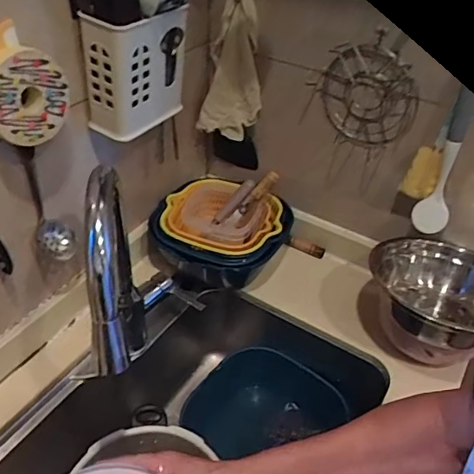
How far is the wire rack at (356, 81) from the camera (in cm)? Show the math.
Endpoints: (339, 44), (394, 141)
Actual span: about 17.0 cm
Span in the image = sqrt((394 - 339)^2 + (141 - 44)^2) = 112 px
Focal length: about 510 px
Depth = focal length * actual span / span in the image = 510 * 17.0 / 112 = 77.4 cm
